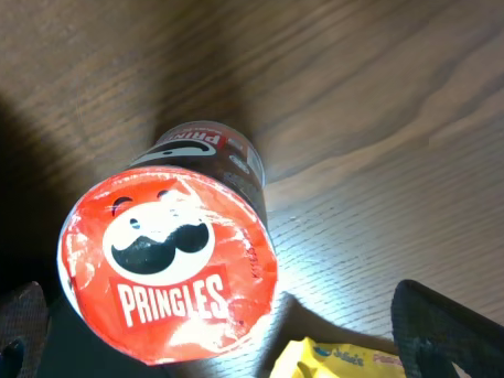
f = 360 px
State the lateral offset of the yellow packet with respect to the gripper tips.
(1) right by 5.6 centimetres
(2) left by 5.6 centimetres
(1)
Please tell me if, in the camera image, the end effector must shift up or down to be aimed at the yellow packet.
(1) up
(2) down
(2)
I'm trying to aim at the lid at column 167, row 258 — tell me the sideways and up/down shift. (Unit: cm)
left by 1.4 centimetres; up by 0.3 centimetres
